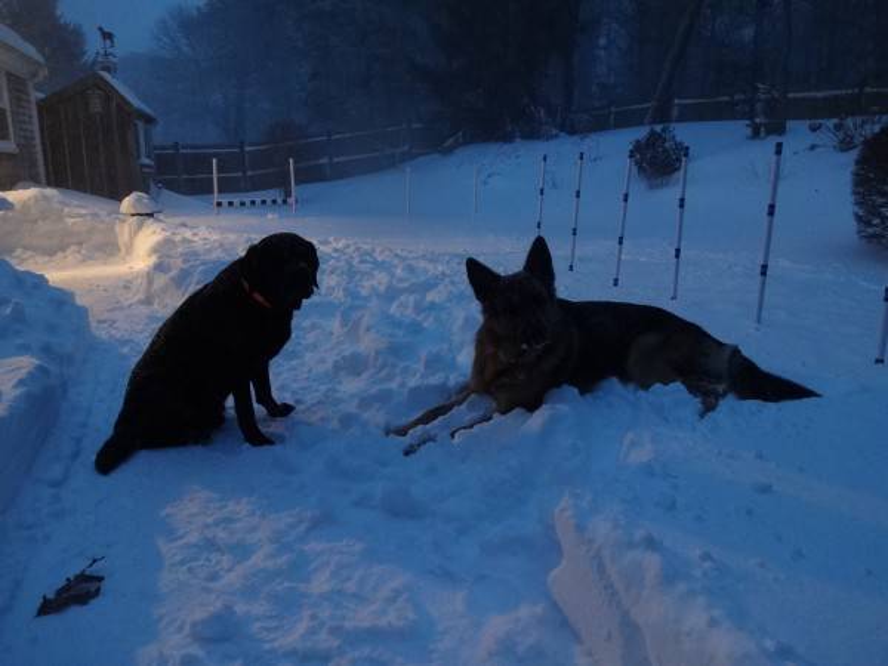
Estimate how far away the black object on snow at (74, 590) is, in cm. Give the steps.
Edge pixels: (36, 611), (102, 561)
Physical size ≈ 28.7 cm
Size in pixels = √((102 - 36)² + (611 - 561)²) = 83 px
Focal length ≈ 620 px
Depth = focal length × physical size / size in pixels = 620 × 28.7 / 83 = 214.4 cm
